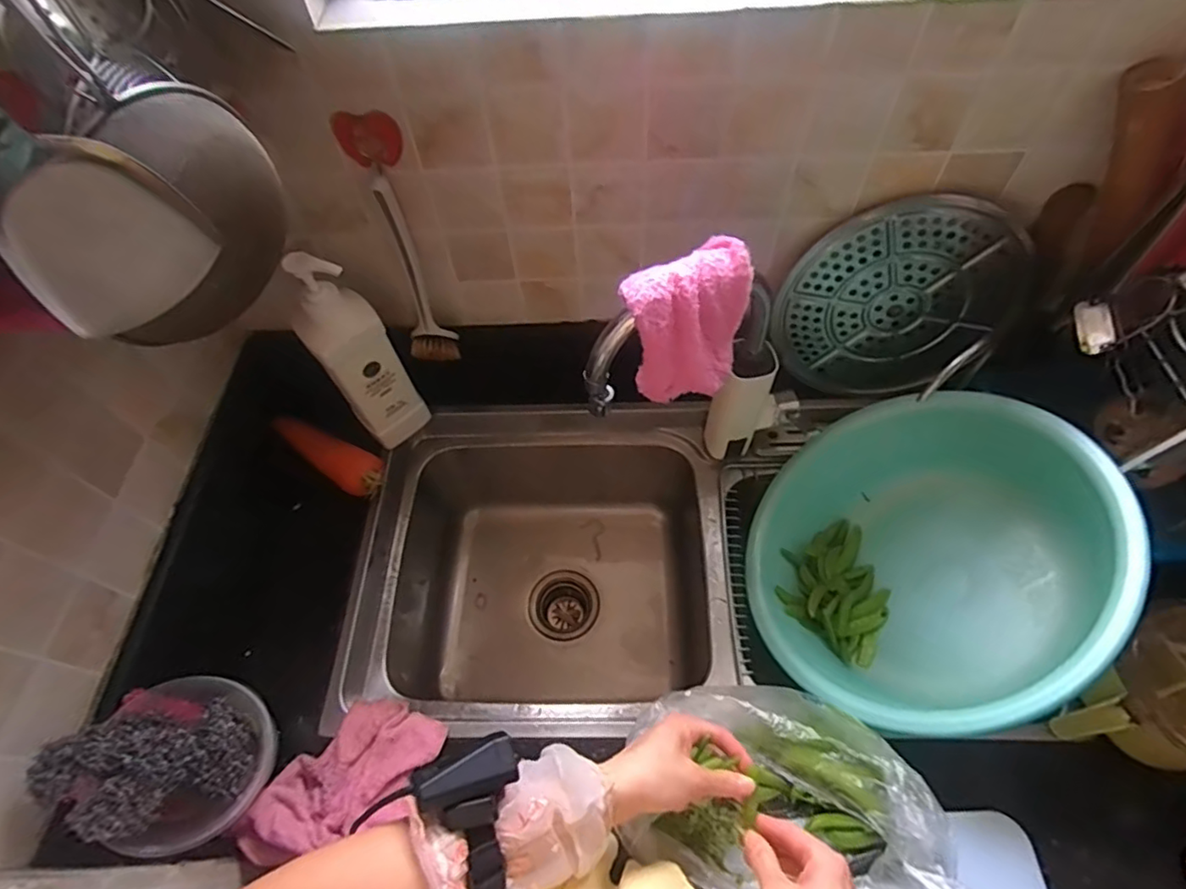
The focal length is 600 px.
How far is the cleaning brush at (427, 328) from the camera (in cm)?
68.7
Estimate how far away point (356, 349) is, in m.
0.682
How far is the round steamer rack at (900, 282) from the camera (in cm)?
72.5
